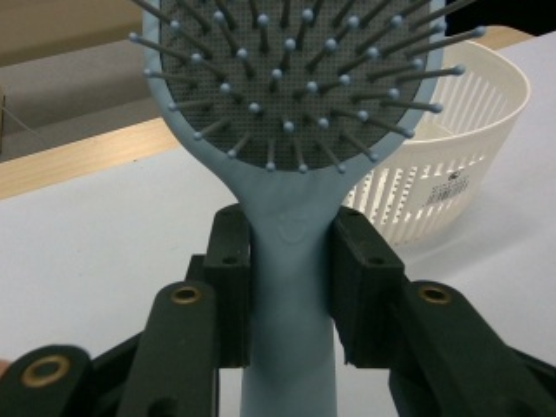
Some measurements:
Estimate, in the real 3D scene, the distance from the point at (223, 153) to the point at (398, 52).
4.3 centimetres
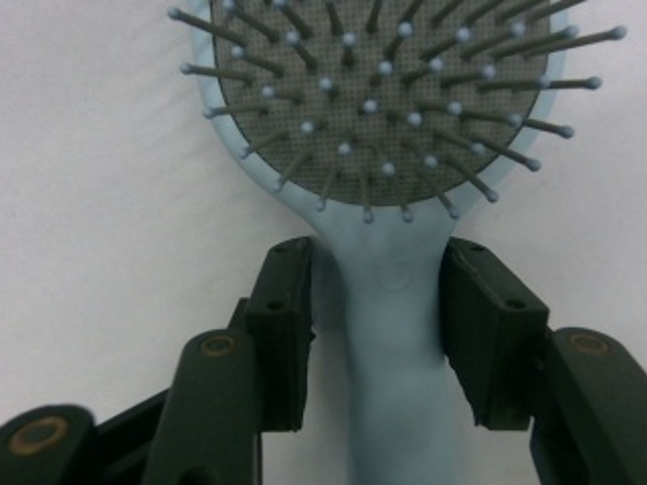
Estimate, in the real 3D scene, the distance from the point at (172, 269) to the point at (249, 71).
5.9 centimetres
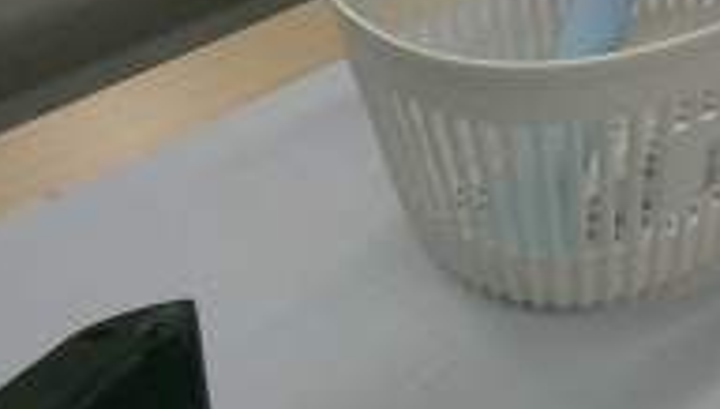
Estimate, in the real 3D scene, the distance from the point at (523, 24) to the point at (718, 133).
11.1 centimetres
